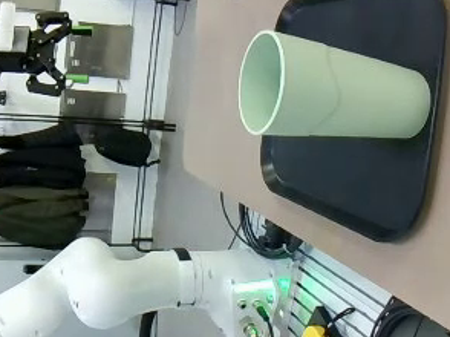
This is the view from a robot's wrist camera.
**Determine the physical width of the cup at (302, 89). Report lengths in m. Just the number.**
0.072

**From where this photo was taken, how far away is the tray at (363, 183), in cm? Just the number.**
57.3

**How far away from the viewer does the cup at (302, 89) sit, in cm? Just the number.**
41.5

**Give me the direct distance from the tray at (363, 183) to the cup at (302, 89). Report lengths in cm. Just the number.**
19.4

